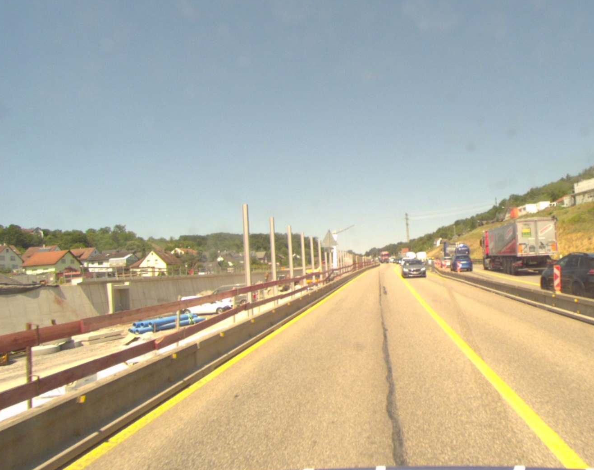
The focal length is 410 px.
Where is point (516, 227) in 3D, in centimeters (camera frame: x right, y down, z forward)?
(1400, -53, 2373)

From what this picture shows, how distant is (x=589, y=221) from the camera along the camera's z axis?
1628 inches

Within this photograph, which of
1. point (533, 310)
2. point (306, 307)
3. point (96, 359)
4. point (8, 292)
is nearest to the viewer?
point (533, 310)

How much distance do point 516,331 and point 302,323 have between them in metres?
5.55

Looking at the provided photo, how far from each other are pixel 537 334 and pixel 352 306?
7.60 meters

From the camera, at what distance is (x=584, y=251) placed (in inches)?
1297

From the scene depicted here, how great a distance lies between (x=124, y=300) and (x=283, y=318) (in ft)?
137

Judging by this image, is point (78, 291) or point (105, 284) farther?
point (105, 284)

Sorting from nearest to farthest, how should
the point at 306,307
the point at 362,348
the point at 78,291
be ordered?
the point at 362,348
the point at 306,307
the point at 78,291

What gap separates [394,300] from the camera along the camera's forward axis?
15.7 meters

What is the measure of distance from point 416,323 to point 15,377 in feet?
25.9

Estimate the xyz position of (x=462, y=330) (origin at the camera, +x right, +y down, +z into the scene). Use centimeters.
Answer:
(375, 212, 847)

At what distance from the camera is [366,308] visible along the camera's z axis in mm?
13541

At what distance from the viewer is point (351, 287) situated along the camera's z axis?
945 inches

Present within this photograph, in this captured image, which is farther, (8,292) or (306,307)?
(8,292)

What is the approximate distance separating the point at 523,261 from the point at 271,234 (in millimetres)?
16064

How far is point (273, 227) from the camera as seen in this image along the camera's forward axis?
84.5 ft

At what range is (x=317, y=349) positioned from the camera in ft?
25.5

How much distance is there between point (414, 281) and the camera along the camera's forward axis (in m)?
25.6

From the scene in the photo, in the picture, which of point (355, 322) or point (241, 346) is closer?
point (241, 346)

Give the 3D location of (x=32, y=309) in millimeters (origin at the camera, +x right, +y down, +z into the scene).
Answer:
(-19870, 5935, 37011)

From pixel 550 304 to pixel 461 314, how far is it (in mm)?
2342

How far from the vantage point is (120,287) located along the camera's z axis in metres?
46.8
